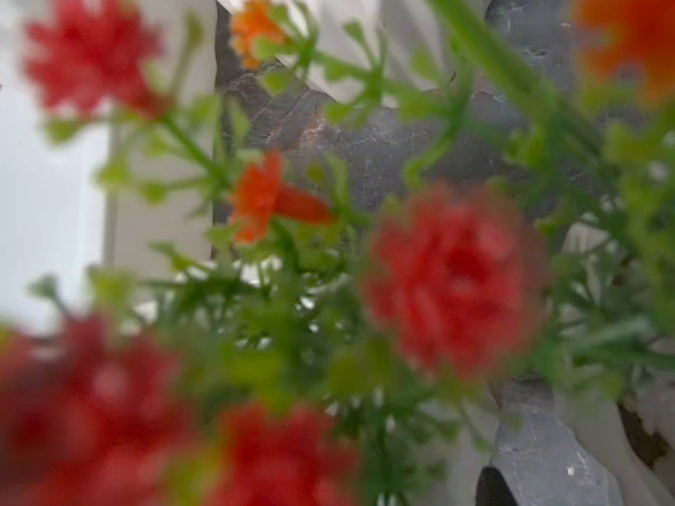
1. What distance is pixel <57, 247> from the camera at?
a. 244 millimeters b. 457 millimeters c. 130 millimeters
a. 244 millimeters
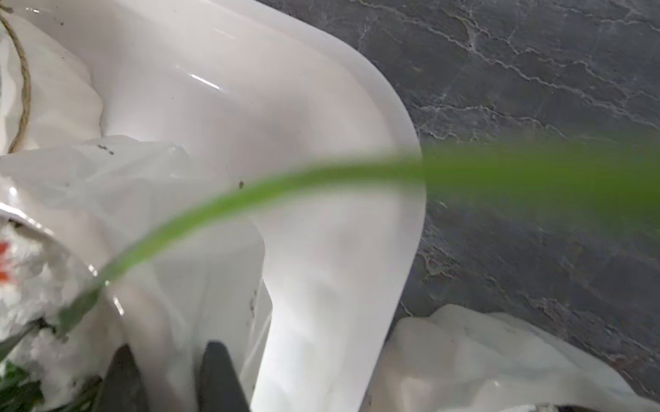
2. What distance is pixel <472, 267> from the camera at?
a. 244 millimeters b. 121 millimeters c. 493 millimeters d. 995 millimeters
a. 244 millimeters
